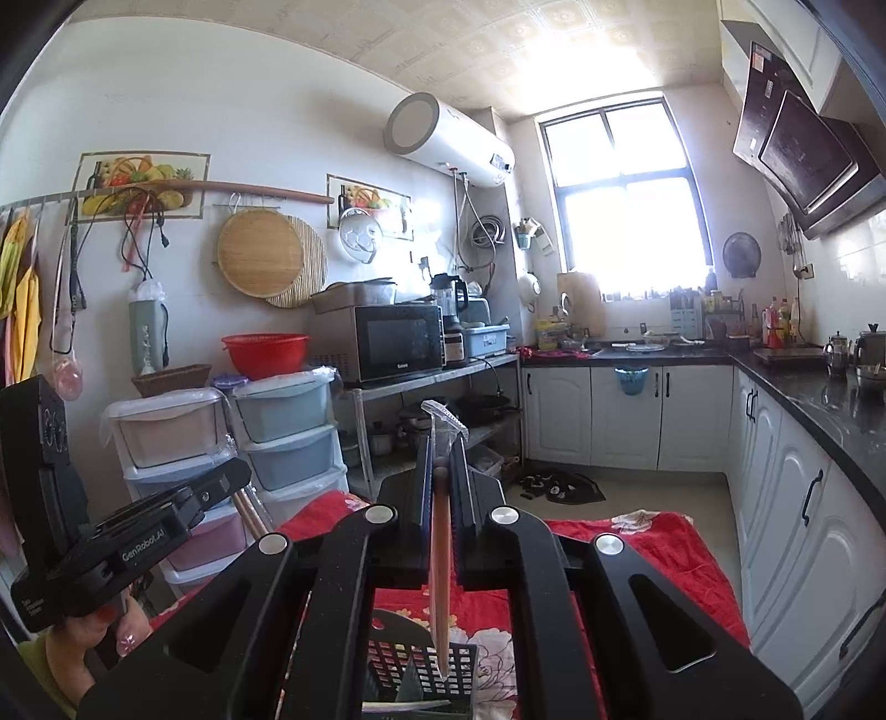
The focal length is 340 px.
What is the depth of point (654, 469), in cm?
156.8
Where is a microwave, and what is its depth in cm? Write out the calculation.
Pixel: (370, 343)
Edges: (374, 305), (379, 380)
Size in the image = √((379 - 374)² + (380 - 305)²) = 75 px
Real size ≈ 26.2 cm
Depth = focal length × real size / size in the image = 340 × 26.2 / 75 = 118.8 cm
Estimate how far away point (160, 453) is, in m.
0.65
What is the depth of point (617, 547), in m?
0.06
